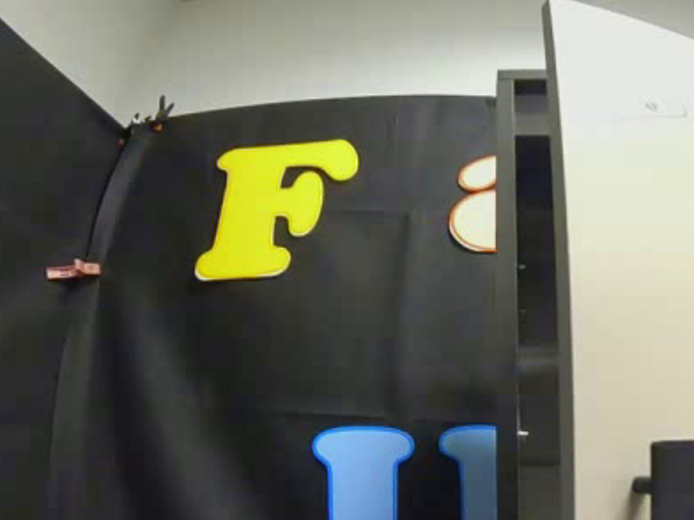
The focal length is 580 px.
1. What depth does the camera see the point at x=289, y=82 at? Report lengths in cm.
122.3 cm.
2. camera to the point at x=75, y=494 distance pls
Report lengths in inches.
32.7 in.
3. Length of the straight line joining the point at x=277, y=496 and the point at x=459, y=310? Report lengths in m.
0.441 m.
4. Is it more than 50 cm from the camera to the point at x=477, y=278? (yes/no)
Yes.
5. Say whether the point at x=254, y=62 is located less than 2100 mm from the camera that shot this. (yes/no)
Yes.
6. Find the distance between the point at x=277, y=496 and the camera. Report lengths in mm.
810 mm.
